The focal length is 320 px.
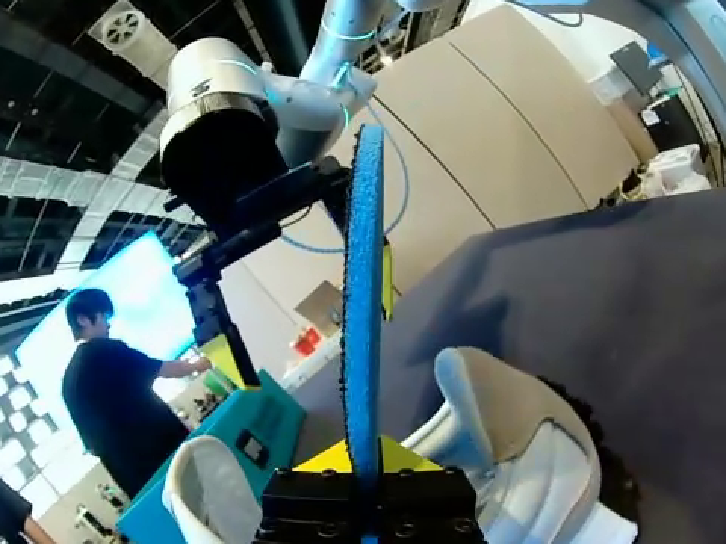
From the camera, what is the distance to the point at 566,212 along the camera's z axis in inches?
81.66

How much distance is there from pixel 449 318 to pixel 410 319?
0.180 meters

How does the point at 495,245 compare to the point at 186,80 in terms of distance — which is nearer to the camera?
the point at 186,80

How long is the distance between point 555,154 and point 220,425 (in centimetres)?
260.7

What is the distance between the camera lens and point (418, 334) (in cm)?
56.0

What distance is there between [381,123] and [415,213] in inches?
26.92

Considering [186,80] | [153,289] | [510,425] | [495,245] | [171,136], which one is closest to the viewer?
[510,425]

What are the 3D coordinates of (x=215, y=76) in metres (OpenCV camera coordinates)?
(-0.125, -0.173, 0.217)

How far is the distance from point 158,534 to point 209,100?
551 mm

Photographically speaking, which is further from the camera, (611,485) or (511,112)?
(511,112)

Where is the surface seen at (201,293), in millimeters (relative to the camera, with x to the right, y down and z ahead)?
(-102, 11, 185)

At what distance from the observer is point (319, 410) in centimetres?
58.5

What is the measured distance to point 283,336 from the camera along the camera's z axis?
95.15 inches

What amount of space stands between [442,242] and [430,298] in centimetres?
152.2

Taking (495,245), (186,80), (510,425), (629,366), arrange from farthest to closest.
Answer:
(495,245) → (186,80) → (629,366) → (510,425)

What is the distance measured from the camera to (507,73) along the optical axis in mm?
1952

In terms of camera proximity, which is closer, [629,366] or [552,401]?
[552,401]

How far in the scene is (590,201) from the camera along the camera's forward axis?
204.6 cm

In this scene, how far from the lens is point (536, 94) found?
1.961 meters

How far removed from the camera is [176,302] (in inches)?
54.97

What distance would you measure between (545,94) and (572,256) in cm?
243.2

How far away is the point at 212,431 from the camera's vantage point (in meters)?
0.356

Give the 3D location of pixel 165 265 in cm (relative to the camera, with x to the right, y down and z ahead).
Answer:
(-101.2, -6.6, 142.7)
